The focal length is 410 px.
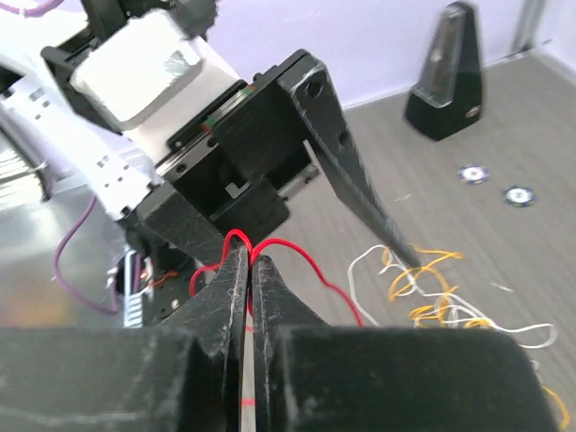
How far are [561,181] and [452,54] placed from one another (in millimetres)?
244

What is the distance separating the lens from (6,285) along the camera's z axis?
0.659 m

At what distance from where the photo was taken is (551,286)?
523mm

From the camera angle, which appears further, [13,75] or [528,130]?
[528,130]

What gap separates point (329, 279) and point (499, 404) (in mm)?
550

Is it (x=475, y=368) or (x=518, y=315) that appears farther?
(x=518, y=315)

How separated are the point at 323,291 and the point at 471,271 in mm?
195

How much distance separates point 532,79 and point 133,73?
0.828m

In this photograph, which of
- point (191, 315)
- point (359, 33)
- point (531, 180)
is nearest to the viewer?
point (191, 315)

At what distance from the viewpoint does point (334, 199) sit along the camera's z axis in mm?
669

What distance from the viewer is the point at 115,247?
2.209ft

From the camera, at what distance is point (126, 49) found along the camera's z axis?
0.146m

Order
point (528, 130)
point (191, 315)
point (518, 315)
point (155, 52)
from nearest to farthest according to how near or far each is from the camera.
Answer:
1. point (191, 315)
2. point (155, 52)
3. point (518, 315)
4. point (528, 130)

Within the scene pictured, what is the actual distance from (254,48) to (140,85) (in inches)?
25.51

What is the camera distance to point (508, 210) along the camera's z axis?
60.3 centimetres

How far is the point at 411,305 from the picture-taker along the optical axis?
1.752 feet

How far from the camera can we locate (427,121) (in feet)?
2.319

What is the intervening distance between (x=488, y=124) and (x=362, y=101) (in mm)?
230

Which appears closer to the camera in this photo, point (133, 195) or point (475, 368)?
point (475, 368)

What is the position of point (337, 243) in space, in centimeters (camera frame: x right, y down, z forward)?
(7.3, 4.1, 61.2)

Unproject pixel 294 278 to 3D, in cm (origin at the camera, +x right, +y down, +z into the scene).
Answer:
(0.8, 9.0, 58.5)

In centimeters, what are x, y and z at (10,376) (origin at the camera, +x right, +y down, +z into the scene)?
(-2.2, 1.3, 3.0)

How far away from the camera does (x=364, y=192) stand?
8.61 inches
